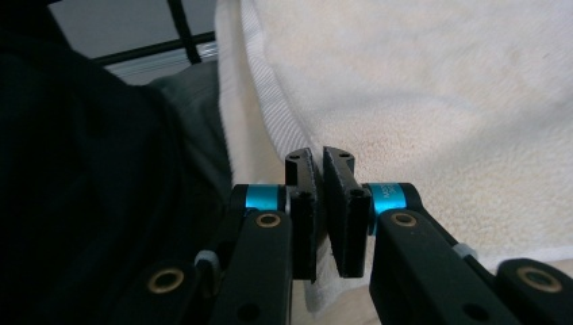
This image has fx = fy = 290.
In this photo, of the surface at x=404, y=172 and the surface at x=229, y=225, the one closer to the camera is the surface at x=229, y=225.
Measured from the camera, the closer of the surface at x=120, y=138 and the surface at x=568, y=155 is the surface at x=568, y=155.
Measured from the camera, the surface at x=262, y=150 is 19 cm away.
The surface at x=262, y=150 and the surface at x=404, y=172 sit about 9 cm from each other.
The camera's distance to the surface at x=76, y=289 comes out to 19 cm.
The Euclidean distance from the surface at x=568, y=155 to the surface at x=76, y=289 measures 31 cm.
